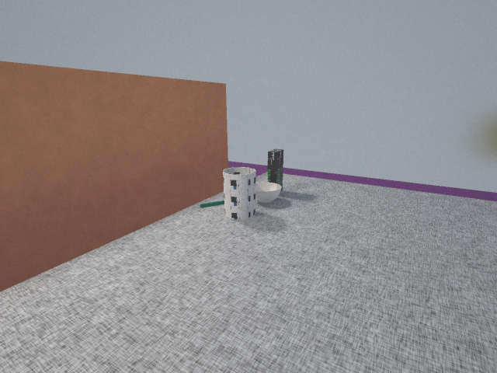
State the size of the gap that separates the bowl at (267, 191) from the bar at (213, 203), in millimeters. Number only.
93

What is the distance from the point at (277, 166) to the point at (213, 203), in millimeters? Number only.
320

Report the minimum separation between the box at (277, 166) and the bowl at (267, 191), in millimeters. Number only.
17

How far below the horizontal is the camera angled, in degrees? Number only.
17

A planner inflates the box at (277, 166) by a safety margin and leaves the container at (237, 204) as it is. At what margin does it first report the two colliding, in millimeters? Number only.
192

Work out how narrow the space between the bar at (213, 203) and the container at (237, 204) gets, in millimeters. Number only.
62

